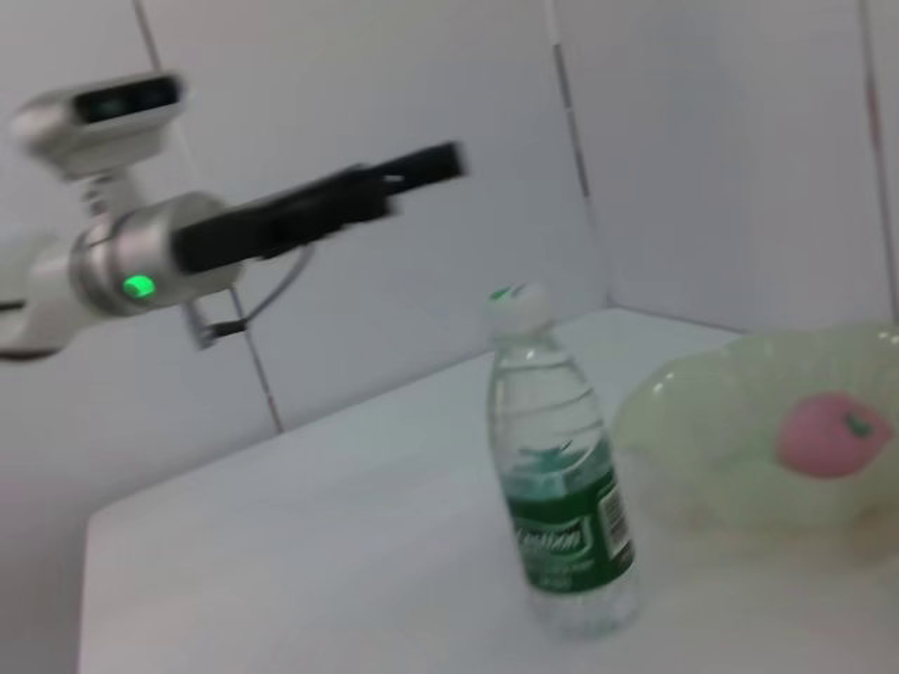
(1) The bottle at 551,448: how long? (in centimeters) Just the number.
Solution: 18
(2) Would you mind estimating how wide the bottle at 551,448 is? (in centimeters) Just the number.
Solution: 6
